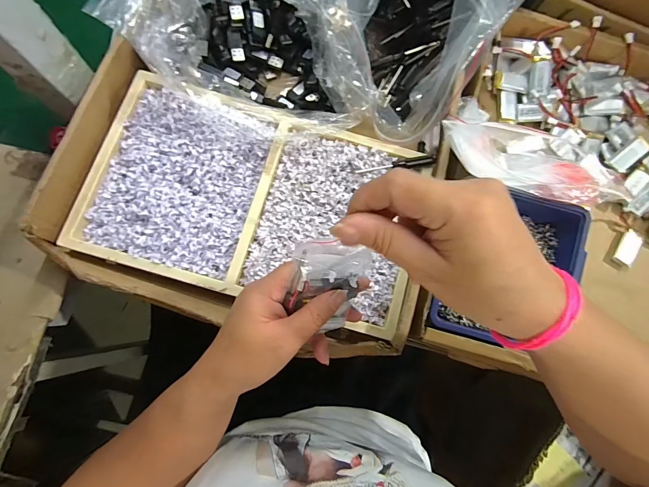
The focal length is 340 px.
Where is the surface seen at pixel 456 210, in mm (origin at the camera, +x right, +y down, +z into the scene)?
(60, -15, 155)

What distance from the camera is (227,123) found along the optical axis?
1.157ft

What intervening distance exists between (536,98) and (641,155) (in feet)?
0.40

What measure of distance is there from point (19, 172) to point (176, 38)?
222 mm

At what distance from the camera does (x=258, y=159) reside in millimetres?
359

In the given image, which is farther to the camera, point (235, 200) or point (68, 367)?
point (68, 367)

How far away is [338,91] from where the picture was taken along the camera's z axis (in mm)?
354

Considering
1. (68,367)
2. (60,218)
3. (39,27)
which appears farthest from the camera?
(68,367)

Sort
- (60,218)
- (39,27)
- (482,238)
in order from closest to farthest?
(482,238)
(39,27)
(60,218)

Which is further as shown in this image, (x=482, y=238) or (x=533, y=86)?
(x=533, y=86)

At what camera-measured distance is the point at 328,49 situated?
336 mm

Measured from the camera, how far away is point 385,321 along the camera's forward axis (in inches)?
12.95

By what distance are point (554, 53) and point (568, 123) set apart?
0.08m

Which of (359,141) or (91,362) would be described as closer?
(359,141)

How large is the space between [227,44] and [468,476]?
0.67m

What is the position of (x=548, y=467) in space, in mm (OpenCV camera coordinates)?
(392, 391, 597)

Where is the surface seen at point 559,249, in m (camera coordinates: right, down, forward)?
(0.226, 0.006, 0.327)

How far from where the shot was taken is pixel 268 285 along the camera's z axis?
23.7 cm

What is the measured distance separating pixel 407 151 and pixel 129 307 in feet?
3.38

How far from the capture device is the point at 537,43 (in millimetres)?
384

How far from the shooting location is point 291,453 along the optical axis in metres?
0.27

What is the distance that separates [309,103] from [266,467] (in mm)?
354

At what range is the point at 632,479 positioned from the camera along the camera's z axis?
0.721 ft
